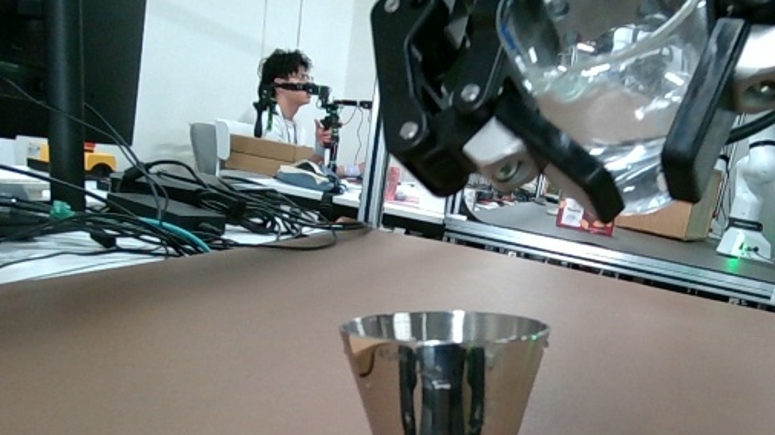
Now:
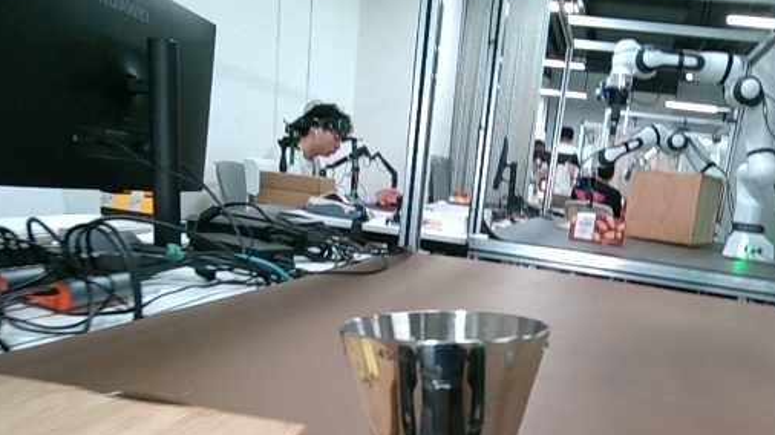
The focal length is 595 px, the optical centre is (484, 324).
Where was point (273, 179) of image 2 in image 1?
[246, 144]
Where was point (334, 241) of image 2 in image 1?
[282, 211]
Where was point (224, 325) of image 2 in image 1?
[79, 304]
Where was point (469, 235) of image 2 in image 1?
[446, 214]
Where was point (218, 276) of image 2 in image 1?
[118, 242]
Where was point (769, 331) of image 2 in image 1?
[760, 341]
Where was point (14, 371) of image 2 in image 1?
out of view
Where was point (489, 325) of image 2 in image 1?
moved
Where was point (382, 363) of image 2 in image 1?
moved
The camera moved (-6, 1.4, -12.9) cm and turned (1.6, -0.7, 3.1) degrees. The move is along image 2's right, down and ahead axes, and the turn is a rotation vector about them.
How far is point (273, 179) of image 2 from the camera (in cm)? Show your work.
Same point in image 1: (246, 144)
Lens distortion: small
Without the rotation = (246, 144) rotated by (-1.6, 0.7, -3.1) degrees = (247, 176)
Shift in x = 247 − 273 = -26 px
Pixels from centre = 247 − 484 = -237 px
Depth = (focal length × move right − pixels from centre × move ahead) / shift = (595 × (-6) − (-237) × (-12.9)) / (-26) = (-3570 − 3057.3) / (-26) = -6627.3 / (-26) = 254.9 cm
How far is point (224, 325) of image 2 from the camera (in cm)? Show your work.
Same point in image 1: (79, 304)
Lens distortion: small
Without the rotation = (79, 304) rotated by (-1.6, 0.7, -3.1) degrees = (90, 342)
Shift in x = 90 − 224 = -134 px
Pixels from centre = 90 − 484 = -394 px
Depth = (focal length × move right − pixels from centre × move ahead) / shift = (595 × (-6) − (-394) × (-12.9)) / (-134) = (-3570 − 5082.6) / (-134) = -8652.6 / (-134) = 64.6 cm
